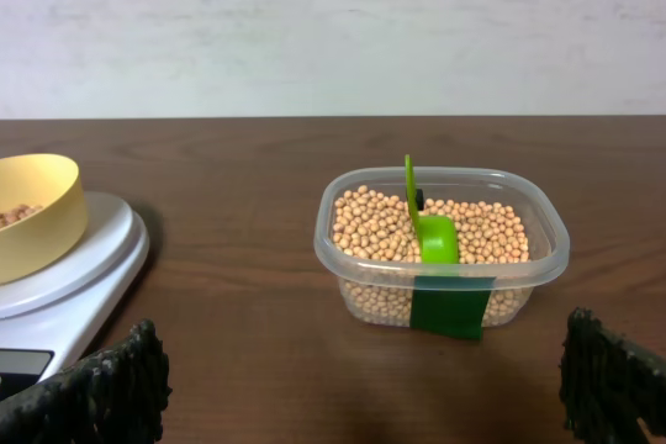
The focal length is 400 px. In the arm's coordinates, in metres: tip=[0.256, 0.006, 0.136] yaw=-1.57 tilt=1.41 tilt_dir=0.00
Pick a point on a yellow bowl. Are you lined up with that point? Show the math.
Yellow bowl: pixel (35, 179)
Going straight down, the gripper lands: below the picture
Error right in the picture ≈ -0.265 m
Error up in the picture ≈ 0.225 m
Picture right, in the arm's axes = (cos(yaw), sin(yaw)) = (cos(-1.57), sin(-1.57)) = (0.001, -1.000)
Picture up, in the arm's axes = (-sin(yaw), cos(yaw)) = (1.000, 0.001)
Move = error right × picture right + error up × picture up = -0.265 × (0.001, -1.000) + 0.225 × (1.000, 0.001) = (0.225, 0.265) m
Target = tip + move = (0.256, 0.006) + (0.225, 0.265) = (0.481, 0.271) m
Length of the move = √(0.225² + 0.265²) = 0.348 m
Lined up (within 0.02 m)? 0.348 ≥ 0.02, so no
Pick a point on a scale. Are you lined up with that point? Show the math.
Scale: pixel (35, 316)
Going straight down, the gripper lands: below the picture
Error right in the picture ≈ -0.220 m
Error up in the picture ≈ 0.124 m
Picture right, in the arm's axes = (cos(yaw), sin(yaw)) = (cos(-1.57), sin(-1.57)) = (0.001, -1.000)
Picture up, in the arm's axes = (-sin(yaw), cos(yaw)) = (1.000, 0.001)
Move = error right × picture right + error up × picture up = -0.220 × (0.001, -1.000) + 0.124 × (1.000, 0.001) = (0.124, 0.220) m
Target = tip + move = (0.256, 0.006) + (0.124, 0.220) = (0.380, 0.226) m
Length of the move = √(0.124² + 0.220²) = 0.253 m
Lined up (within 0.02 m)? 0.253 ≥ 0.02, so no
